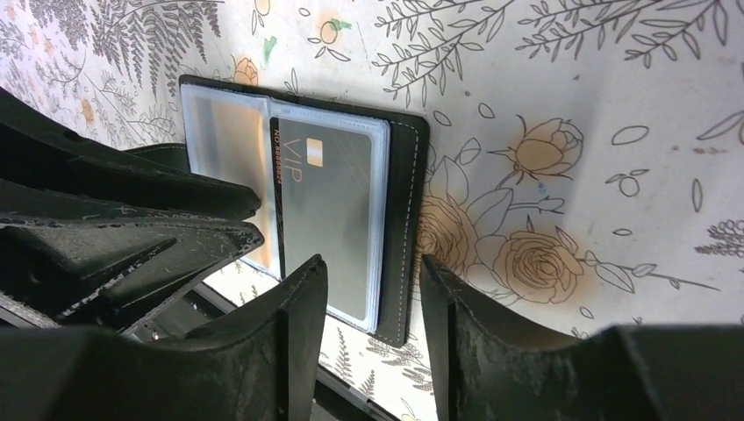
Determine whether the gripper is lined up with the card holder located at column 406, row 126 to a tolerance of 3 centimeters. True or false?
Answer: False
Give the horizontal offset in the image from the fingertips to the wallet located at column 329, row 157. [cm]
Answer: left: 1.8
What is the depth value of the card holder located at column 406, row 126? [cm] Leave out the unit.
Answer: 13.6
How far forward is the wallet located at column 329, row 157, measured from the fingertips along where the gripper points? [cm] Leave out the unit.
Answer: 3.6
